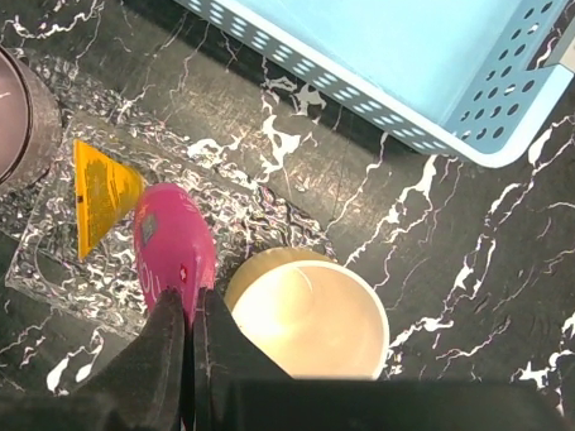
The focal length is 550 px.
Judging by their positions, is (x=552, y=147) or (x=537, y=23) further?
(x=552, y=147)

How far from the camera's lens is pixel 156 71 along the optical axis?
0.351 meters

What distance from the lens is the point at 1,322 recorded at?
0.344 metres

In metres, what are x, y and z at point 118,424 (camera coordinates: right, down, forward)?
(-0.012, 0.015, 0.038)

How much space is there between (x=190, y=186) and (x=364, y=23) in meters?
0.155

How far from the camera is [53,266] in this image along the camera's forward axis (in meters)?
0.347

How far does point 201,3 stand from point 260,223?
0.473 ft

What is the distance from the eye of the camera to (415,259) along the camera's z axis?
0.393 m

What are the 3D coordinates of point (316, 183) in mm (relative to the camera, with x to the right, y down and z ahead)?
(18, -21, 377)

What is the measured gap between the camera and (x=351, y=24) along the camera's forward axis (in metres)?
0.370

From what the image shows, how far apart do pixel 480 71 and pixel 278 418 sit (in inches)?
15.24

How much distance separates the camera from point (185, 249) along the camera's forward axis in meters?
0.154

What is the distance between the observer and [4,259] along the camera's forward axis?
342 millimetres

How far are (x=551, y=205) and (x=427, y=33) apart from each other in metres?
0.146

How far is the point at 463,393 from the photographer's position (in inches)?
1.41

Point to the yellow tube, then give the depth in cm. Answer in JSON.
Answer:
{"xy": [100, 192], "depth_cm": 22.1}

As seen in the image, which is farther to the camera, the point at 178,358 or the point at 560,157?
the point at 560,157

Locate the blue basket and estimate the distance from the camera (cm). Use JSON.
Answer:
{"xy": [370, 8], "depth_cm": 37.1}

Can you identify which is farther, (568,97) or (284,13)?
(568,97)

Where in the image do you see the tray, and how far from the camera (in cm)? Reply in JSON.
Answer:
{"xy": [65, 262], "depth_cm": 34.8}

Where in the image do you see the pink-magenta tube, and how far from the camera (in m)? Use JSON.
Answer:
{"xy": [171, 243], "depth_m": 0.158}
